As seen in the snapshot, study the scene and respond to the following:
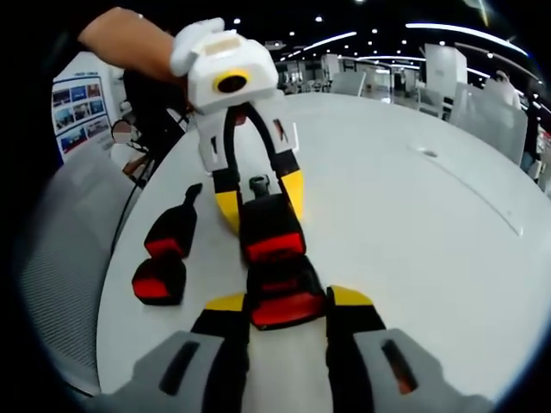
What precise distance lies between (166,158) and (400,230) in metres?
0.644

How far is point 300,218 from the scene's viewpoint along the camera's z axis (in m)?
0.190

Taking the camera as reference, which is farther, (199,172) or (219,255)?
(199,172)

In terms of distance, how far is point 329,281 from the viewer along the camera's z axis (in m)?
0.132

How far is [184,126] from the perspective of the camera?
3.153 ft

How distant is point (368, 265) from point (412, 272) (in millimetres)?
43

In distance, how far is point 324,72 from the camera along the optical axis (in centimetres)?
443.8

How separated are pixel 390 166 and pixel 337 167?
0.299ft

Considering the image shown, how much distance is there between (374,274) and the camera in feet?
0.420

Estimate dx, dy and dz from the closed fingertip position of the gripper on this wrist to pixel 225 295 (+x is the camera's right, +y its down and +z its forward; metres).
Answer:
(-0.051, 0.009, 0.009)

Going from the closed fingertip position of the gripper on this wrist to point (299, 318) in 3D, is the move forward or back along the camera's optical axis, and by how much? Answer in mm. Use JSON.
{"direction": "back", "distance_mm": 29}

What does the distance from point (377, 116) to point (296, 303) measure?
2.093 ft

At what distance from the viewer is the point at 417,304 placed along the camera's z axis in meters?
0.097

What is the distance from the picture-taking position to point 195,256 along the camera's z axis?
171mm

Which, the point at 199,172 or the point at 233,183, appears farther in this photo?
the point at 199,172

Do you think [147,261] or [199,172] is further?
[199,172]

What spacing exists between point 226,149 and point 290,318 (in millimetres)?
149

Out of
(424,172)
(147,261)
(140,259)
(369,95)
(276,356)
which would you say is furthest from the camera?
(369,95)

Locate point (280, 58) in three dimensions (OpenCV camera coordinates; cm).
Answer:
(-4.2, -502.3, 445.7)

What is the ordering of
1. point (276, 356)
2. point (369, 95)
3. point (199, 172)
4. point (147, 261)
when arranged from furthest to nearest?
point (369, 95)
point (199, 172)
point (147, 261)
point (276, 356)

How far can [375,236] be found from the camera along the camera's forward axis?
157 mm

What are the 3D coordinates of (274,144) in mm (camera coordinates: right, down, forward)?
(-7, -62, 160)

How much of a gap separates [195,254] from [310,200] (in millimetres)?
143

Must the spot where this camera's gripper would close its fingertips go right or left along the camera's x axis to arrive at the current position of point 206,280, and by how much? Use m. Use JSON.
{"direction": "left", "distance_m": 0.073}

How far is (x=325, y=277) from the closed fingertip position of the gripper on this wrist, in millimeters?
33

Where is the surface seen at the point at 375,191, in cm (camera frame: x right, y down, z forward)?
(12.0, -2.4, 20.9)

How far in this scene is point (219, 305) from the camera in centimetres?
8.3
